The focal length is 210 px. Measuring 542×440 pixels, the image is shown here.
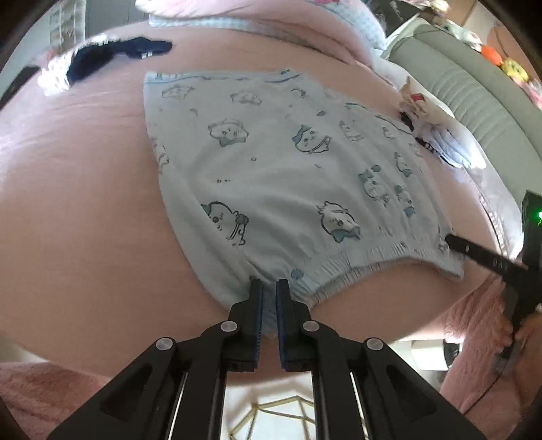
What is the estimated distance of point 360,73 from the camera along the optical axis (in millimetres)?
503

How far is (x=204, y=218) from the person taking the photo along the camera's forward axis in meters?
0.134

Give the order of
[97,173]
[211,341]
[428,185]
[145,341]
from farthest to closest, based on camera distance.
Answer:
[428,185] → [97,173] → [145,341] → [211,341]

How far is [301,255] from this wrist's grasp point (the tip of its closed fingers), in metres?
0.033

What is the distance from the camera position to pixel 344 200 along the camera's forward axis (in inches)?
6.78

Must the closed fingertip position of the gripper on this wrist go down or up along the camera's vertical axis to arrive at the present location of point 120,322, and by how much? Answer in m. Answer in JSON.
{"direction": "down", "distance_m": 0.022}

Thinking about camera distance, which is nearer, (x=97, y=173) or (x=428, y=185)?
(x=97, y=173)

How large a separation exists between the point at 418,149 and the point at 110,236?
1.639ft

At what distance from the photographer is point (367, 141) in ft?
0.772

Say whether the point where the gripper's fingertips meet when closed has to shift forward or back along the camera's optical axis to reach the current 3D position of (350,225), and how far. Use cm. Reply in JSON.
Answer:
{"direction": "forward", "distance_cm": 3.4}

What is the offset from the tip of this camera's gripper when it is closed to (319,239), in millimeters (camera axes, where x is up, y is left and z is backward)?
(29, -39, -21)

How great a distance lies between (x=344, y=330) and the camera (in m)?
0.132

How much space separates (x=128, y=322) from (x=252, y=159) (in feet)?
0.510

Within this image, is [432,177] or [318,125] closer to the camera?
[318,125]

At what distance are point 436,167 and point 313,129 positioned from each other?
331 millimetres

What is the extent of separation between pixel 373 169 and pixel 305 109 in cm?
11.5

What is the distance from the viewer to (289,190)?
161 millimetres

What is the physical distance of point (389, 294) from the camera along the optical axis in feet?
0.509

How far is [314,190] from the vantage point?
168 millimetres

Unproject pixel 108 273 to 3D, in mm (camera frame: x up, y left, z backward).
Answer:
(-28, 106, -108)

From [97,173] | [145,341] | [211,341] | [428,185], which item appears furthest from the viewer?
[428,185]

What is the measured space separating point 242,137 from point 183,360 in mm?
180

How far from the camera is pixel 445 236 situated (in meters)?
0.210

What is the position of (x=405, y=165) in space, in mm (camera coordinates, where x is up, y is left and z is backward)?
(93, -197, -240)

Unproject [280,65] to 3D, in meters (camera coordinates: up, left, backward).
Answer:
(0.336, -0.028, -0.326)

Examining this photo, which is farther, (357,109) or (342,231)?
(357,109)

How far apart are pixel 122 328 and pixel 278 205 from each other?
137 mm
